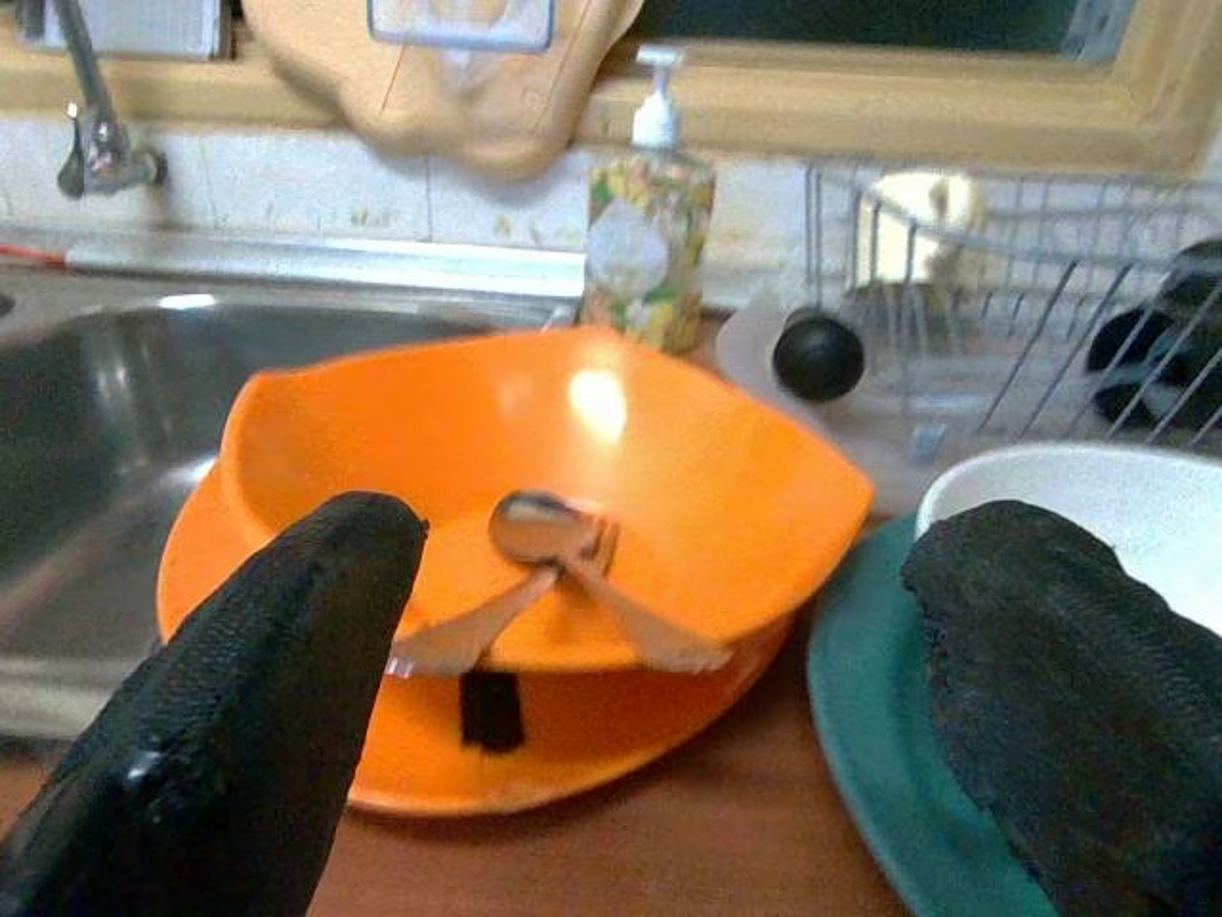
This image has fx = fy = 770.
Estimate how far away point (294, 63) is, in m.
0.566
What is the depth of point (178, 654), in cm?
6.3
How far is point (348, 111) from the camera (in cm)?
57.2
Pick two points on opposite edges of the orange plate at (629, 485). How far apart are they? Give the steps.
True size ≈ 18.9 cm
Edges: (220, 475), (869, 491)
Size in the image = √((869 - 220)² + (491 - 475)²) = 649 px
